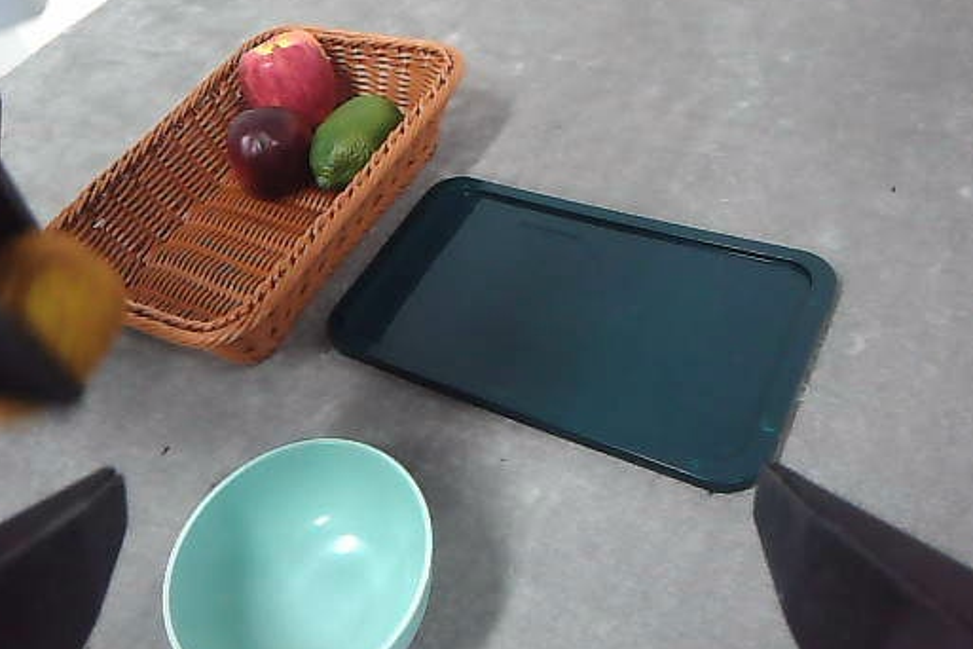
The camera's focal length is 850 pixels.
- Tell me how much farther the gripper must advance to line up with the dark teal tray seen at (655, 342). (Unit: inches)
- roughly 12.7 in
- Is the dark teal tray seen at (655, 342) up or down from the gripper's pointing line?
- down
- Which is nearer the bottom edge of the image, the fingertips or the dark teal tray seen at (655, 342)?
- the fingertips
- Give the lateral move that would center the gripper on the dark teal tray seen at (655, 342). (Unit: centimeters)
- right 11.8 cm
